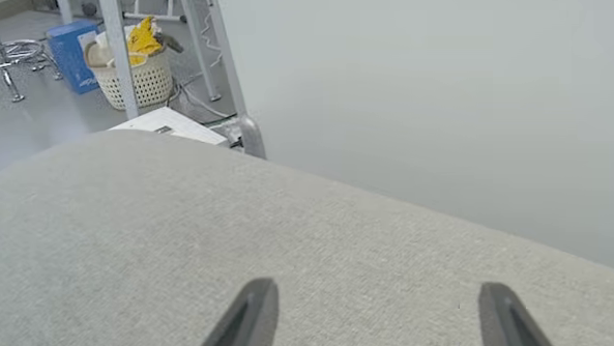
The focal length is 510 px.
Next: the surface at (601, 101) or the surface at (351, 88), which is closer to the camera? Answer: Looks like the surface at (601, 101).
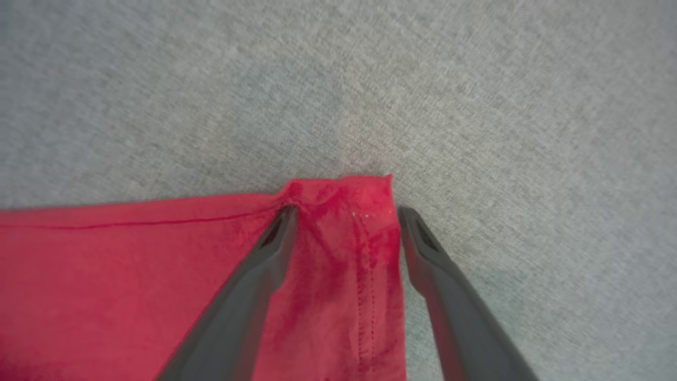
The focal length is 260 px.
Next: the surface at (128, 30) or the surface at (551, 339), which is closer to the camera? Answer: Looks like the surface at (128, 30).
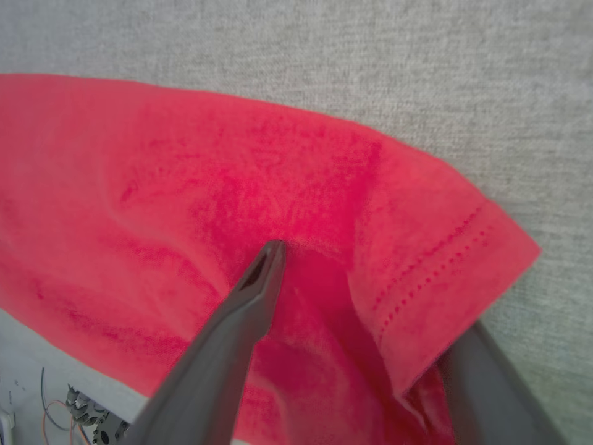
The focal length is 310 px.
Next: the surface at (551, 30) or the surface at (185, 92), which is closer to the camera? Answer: Looks like the surface at (551, 30).
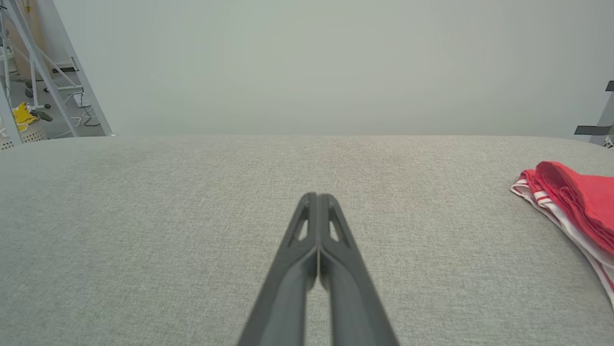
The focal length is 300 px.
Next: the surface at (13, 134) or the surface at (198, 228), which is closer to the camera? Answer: Looks like the surface at (198, 228).
